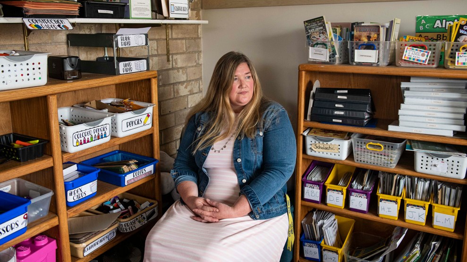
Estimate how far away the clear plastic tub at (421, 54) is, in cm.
189.5
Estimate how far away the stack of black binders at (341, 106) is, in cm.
211.7
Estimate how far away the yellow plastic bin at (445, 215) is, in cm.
199.5
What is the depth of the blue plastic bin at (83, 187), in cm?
181.2
